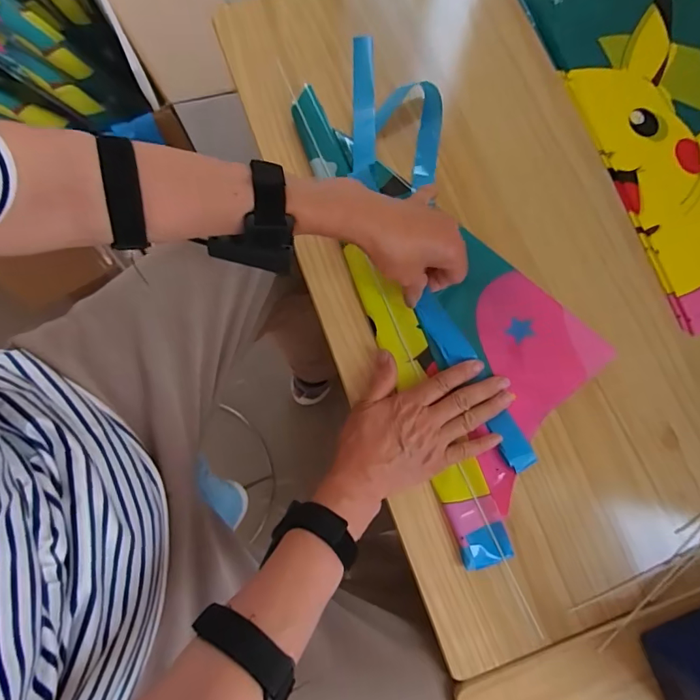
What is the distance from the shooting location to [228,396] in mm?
972

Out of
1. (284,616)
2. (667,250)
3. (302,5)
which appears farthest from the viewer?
(302,5)

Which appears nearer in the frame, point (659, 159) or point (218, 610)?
point (218, 610)

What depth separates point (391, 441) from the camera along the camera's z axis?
41.2 centimetres

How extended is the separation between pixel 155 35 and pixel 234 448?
95.5 cm

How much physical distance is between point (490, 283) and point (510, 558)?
10.58 inches

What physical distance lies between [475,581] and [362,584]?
0.466 ft

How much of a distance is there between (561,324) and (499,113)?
0.812 ft

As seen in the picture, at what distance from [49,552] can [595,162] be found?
615 millimetres

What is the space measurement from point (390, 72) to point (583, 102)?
261mm

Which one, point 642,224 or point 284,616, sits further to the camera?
point 642,224

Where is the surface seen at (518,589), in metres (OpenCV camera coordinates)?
(0.158, 0.225, 0.423)

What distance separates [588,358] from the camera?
443 millimetres

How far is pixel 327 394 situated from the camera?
957mm

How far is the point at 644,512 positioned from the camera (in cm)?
43.6

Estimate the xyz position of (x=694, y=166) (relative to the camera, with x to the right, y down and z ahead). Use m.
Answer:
(0.388, -0.206, 0.508)

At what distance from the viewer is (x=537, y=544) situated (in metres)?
0.432

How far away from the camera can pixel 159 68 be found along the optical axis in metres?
1.046

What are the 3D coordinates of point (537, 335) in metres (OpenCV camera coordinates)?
(0.187, -0.014, 0.451)

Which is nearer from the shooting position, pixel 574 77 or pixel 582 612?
pixel 582 612

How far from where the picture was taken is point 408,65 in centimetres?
62.9

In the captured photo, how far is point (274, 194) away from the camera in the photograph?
309mm

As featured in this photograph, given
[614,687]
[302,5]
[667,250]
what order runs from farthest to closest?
[302,5], [667,250], [614,687]
